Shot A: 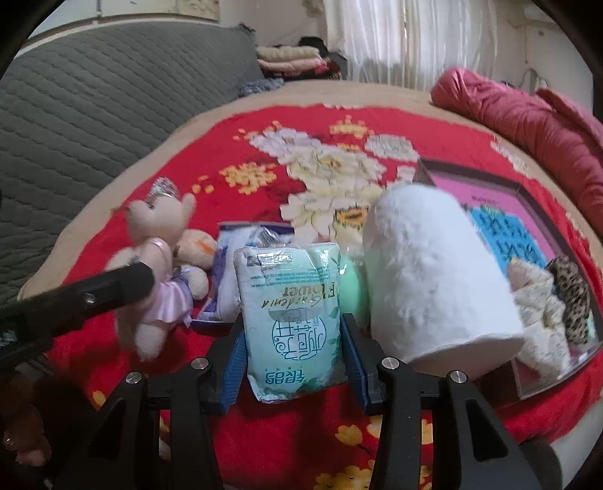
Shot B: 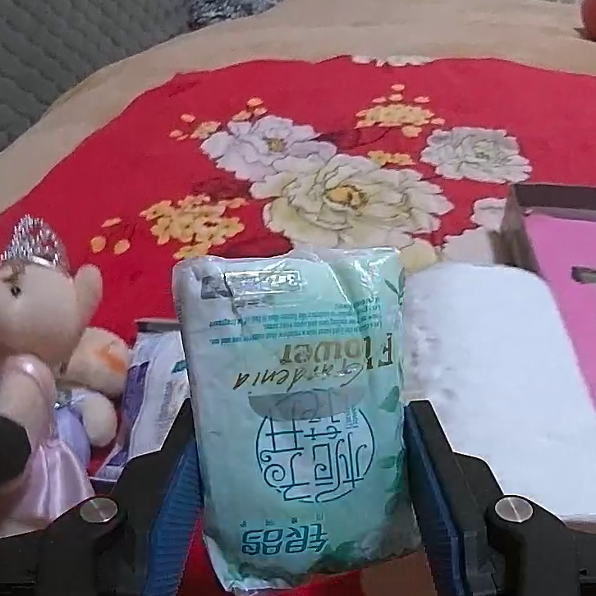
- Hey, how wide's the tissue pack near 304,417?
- Roughly 4.4 centimeters
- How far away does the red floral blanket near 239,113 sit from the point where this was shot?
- Roughly 58.7 centimeters
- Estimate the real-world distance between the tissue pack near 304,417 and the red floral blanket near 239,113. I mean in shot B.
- Roughly 54.5 centimeters
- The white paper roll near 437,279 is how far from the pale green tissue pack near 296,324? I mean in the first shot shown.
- Roughly 6.8 centimeters
